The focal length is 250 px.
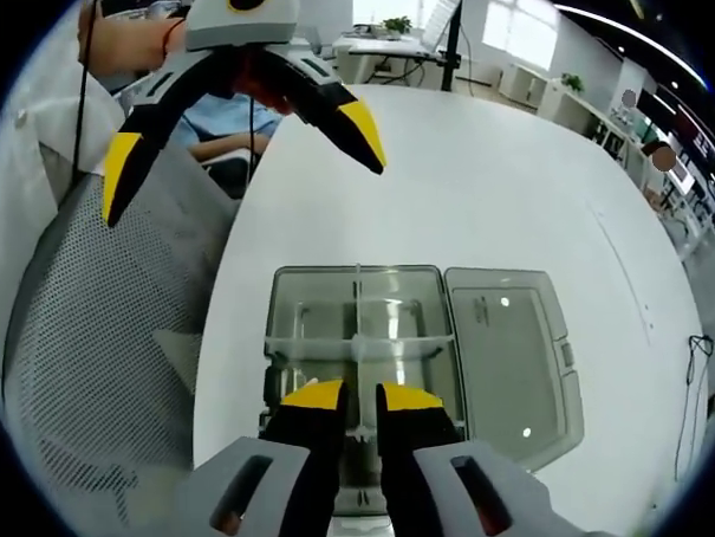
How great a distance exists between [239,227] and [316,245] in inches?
3.75

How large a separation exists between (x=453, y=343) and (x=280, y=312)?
0.378ft

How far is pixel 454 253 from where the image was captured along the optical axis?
9.23 inches

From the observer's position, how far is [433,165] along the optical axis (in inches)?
12.65

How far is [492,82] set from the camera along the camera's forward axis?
3.21 metres

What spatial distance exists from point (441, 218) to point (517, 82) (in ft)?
15.44

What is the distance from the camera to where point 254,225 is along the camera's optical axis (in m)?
0.26

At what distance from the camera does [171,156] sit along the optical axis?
18.4 centimetres

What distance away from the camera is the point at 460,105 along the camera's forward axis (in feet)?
1.61

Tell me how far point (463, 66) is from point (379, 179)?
15.854ft

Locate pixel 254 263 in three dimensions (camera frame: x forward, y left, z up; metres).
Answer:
(0.228, 0.099, 0.005)

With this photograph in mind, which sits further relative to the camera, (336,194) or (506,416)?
(336,194)

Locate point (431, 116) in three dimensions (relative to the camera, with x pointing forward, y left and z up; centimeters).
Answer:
(43.0, -15.2, 31.3)

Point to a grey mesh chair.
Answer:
(90, 337)

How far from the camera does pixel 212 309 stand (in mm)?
200

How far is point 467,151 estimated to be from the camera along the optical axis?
0.35 metres

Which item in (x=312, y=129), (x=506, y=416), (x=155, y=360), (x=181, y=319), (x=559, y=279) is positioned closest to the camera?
(x=506, y=416)

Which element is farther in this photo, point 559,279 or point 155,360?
point 559,279
